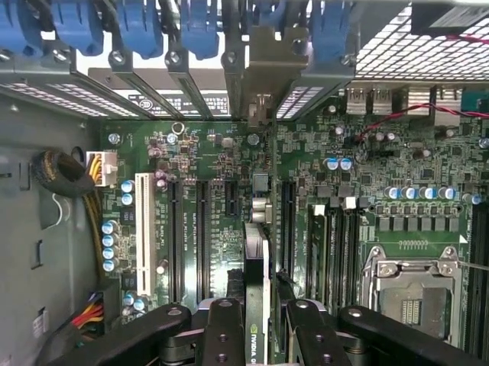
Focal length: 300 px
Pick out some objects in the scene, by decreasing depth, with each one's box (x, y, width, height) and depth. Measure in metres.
- black memory slot: [465, 204, 24, 157]; 0.226 m
- black memory slot: [344, 210, 17, 96]; 0.222 m
- green computer motherboard: [102, 114, 387, 232]; 0.218 m
- black memory slot: [196, 181, 16, 122]; 0.217 m
- blue capacitor: [122, 292, 13, 15]; 0.216 m
- black memory slot: [225, 181, 14, 36]; 0.216 m
- black memory slot: [280, 181, 16, 98]; 0.216 m
- black memory slot: [167, 181, 17, 122]; 0.215 m
- blue capacitor: [102, 258, 16, 14]; 0.214 m
- blue capacitor: [102, 220, 16, 15]; 0.211 m
- blue capacitor: [121, 193, 12, 13]; 0.210 m
- blue capacitor: [339, 158, 13, 13]; 0.210 m
- blue capacitor: [323, 158, 16, 12]; 0.209 m
- white pci slot: [134, 173, 23, 123]; 0.208 m
- blue plastic clip: [256, 0, 31, 27]; 0.096 m
- blue plastic clip: [181, 0, 38, 60]; 0.096 m
- blue plastic clip: [309, 0, 42, 63]; 0.092 m
- blue plastic clip: [117, 0, 47, 59]; 0.092 m
- blue plastic clip: [51, 0, 53, 56]; 0.092 m

